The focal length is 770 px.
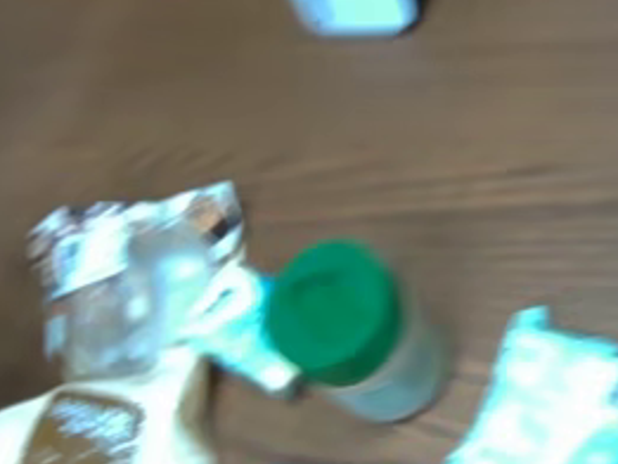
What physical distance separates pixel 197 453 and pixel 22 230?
30.3 cm

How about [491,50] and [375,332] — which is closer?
[375,332]

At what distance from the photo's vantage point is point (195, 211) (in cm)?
52.6

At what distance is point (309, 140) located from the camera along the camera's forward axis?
0.536 m

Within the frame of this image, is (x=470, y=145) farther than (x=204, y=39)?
No

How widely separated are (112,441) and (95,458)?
1.3 cm

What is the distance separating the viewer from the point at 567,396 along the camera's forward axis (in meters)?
0.339

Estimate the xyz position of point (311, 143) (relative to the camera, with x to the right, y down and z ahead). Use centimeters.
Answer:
(0.3, -6.1, 53.3)

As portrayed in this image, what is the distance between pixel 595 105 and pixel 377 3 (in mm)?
172

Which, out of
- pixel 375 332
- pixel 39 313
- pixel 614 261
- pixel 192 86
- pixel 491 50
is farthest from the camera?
pixel 192 86

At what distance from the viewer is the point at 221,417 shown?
0.455m

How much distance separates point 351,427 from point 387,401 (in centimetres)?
4.8

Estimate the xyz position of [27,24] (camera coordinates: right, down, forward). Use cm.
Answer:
(-29.9, -22.0, 83.9)

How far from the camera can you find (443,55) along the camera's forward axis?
513mm

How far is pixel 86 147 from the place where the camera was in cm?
66.5

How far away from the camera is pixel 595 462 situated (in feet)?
1.041

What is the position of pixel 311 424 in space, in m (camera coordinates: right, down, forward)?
(0.002, 0.107, 0.422)

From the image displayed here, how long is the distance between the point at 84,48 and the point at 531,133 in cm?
47.9

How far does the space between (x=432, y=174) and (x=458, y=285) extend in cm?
8.1

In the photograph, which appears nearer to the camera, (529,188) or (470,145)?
(529,188)

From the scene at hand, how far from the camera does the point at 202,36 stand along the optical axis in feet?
2.182

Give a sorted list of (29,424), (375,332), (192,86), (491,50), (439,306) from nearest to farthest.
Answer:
(375,332)
(439,306)
(29,424)
(491,50)
(192,86)

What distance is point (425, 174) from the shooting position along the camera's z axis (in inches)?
18.53
